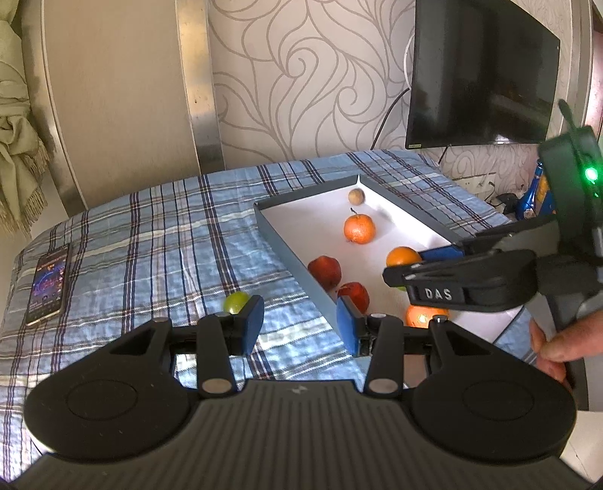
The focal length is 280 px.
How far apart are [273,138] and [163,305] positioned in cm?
46.7

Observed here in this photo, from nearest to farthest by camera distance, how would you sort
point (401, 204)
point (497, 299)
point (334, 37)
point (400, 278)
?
point (497, 299) → point (400, 278) → point (401, 204) → point (334, 37)

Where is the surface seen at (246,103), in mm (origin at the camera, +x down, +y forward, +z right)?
(-286, 550, -117)

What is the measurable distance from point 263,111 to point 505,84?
77.7cm

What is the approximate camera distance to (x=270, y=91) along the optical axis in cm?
55.1

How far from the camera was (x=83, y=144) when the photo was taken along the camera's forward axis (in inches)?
16.42

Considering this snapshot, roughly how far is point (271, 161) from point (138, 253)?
0.40 metres

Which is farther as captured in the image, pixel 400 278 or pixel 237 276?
pixel 237 276

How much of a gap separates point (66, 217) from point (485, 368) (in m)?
0.70

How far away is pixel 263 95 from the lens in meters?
0.55

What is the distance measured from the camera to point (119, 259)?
331 millimetres

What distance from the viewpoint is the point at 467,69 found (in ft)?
1.85

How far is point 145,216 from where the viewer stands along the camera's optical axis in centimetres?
40.1

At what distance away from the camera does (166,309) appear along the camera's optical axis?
27.0 cm

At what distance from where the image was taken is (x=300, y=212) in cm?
38.5

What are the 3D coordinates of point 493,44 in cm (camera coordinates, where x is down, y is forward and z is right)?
(-56.5, 53.0, 56.7)

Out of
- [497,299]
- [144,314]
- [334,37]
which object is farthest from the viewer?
[334,37]

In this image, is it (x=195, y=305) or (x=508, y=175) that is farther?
(x=508, y=175)

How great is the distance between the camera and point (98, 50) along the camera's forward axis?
328mm

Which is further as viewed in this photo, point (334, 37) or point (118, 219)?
point (334, 37)

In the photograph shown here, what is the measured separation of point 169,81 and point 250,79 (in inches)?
6.84

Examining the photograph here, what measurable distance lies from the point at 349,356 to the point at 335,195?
245mm

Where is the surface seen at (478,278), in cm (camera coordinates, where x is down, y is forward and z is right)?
(2.1, 12.1, 9.0)
